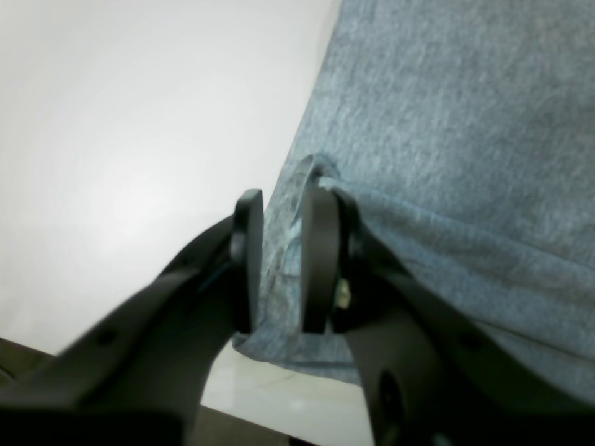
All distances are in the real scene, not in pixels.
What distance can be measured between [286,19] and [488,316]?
0.688 ft

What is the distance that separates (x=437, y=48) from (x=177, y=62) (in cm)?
15.2

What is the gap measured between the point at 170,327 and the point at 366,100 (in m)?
0.173

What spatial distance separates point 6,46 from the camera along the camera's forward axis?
0.660 ft

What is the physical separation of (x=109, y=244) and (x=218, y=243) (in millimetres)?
149

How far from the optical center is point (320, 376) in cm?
20.4

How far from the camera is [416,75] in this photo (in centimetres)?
19.5

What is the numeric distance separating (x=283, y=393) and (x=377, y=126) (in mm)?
172

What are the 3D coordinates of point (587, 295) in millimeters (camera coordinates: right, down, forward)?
(168, 42, 193)

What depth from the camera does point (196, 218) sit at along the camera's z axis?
0.671ft

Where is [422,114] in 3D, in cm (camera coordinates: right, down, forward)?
(7.2, -6.3, 19.5)

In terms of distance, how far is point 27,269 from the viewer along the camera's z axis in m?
0.208

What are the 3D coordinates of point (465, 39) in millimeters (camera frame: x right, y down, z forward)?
(97, -105, 193)

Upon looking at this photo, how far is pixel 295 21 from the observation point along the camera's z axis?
0.646 feet

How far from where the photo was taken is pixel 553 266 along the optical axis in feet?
0.631

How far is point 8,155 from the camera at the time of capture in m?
0.204

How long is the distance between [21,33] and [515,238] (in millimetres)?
317

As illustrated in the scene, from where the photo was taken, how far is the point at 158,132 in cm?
20.2
